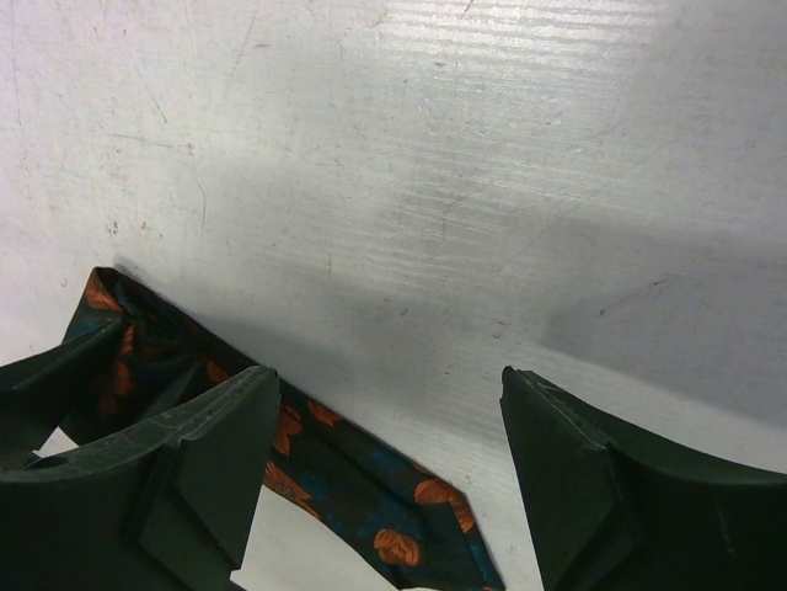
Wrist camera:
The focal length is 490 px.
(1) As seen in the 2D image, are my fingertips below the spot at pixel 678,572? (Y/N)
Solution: N
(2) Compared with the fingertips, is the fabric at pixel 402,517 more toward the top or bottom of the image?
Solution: bottom
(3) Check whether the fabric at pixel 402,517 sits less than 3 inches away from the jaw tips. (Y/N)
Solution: N
